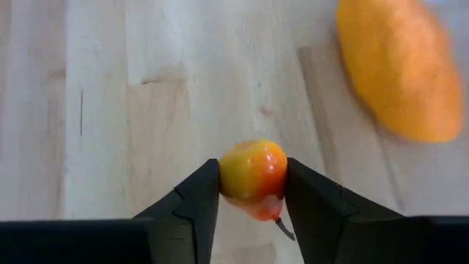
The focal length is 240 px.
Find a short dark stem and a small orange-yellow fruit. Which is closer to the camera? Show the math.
Short dark stem: pixel (282, 229), depth ≈ 15.5 cm
Small orange-yellow fruit: pixel (253, 170), depth ≈ 8.9 cm
Compare the depths: 8.9 < 15.5
Answer: small orange-yellow fruit
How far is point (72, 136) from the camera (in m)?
0.168
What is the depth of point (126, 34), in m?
0.188
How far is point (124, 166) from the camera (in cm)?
16.3
